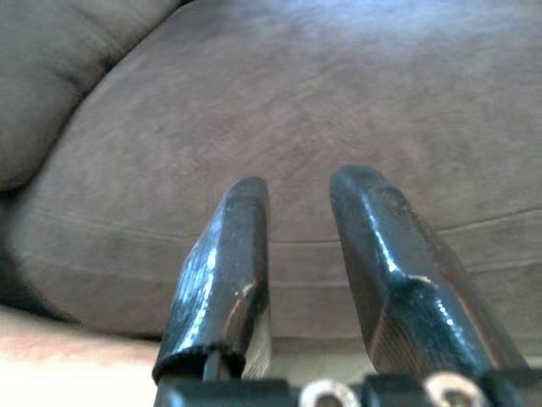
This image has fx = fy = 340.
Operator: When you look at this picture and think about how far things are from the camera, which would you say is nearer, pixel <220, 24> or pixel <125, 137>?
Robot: pixel <125, 137>
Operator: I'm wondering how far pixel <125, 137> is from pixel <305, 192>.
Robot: 6.0 inches
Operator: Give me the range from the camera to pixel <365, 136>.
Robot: 9.6 inches
